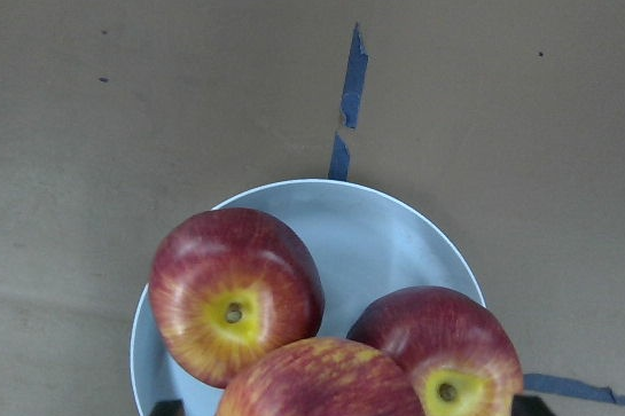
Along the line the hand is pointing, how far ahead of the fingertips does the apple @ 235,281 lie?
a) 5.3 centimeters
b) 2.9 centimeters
a) 5.3 centimeters
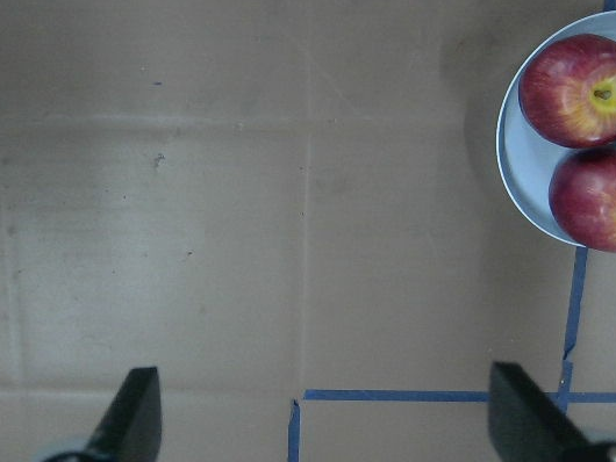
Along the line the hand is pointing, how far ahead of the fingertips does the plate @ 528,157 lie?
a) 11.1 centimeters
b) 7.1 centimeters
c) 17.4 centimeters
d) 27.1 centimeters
d) 27.1 centimeters
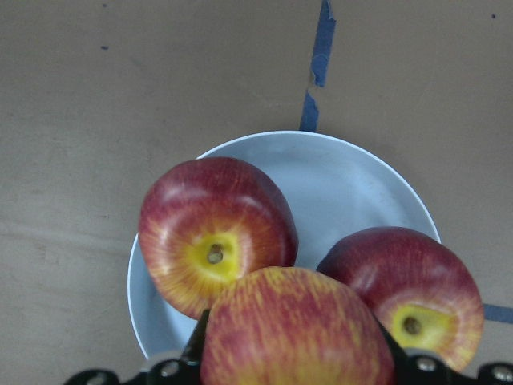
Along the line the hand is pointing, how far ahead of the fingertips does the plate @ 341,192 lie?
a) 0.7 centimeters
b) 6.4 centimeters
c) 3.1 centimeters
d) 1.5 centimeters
b) 6.4 centimeters
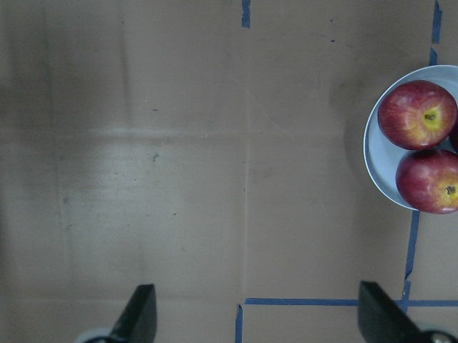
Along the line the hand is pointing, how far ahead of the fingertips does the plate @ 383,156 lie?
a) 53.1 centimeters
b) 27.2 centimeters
b) 27.2 centimeters
